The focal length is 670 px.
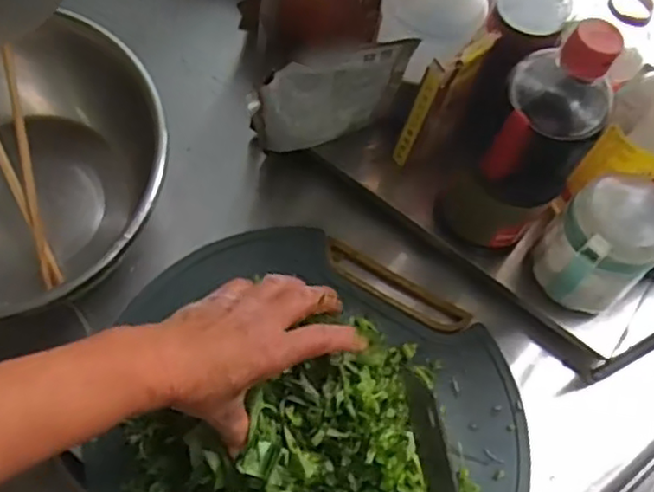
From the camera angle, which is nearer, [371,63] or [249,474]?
[249,474]

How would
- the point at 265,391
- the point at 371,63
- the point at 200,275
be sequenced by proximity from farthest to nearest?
the point at 200,275, the point at 371,63, the point at 265,391

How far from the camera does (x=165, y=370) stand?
0.389 m

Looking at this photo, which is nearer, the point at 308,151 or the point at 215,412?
the point at 215,412

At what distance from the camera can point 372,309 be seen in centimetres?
60.1

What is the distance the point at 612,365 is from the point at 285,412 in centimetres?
28.3

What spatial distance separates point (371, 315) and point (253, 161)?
20.7 cm

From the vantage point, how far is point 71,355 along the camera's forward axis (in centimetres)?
36.6

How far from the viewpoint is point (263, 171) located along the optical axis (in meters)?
0.711

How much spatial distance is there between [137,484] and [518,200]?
1.241 ft

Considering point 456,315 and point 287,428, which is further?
point 456,315

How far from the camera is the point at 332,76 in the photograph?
1.766 ft

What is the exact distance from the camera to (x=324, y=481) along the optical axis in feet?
1.579

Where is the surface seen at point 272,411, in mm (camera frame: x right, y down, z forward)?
(-38, 118, 475)

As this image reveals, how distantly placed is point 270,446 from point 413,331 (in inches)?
7.46

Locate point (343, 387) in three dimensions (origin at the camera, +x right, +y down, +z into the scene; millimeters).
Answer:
(12, 105, 495)

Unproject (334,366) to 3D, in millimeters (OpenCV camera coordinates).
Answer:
(6, 91, 504)

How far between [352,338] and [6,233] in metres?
0.366

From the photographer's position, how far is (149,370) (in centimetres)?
38.4

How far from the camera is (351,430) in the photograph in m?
0.492

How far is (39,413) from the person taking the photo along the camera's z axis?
34.2 centimetres

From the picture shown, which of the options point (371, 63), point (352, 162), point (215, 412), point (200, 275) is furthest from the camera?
point (352, 162)

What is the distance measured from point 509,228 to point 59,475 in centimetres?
108.8
